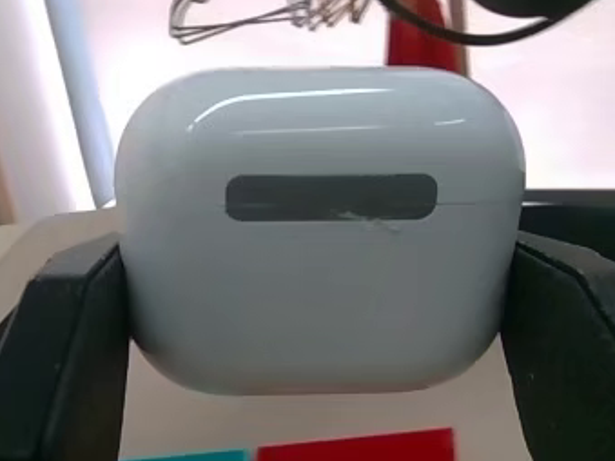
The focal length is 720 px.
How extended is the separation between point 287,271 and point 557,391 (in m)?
0.034

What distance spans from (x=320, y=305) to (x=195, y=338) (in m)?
0.017

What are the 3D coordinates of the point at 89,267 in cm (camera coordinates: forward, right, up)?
(8.6, -2.7, -0.5)

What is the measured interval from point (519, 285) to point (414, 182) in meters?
0.022

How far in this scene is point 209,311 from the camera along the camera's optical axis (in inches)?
3.54

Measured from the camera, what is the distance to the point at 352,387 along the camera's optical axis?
96mm

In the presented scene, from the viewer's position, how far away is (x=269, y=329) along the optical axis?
3.61 inches

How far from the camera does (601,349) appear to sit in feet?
0.243

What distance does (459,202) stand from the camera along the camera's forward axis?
0.086 m

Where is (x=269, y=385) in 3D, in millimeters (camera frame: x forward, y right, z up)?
(95, -5, -21)

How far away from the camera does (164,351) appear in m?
0.093

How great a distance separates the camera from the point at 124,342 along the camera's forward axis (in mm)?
93

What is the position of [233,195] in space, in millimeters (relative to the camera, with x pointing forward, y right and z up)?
(84, -9, 4)

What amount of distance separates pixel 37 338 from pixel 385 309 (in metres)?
0.043

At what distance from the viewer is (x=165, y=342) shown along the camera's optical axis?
9.2cm

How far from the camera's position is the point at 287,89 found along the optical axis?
0.275 feet

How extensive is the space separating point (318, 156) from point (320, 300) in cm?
1.9

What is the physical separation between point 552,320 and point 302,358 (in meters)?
0.031
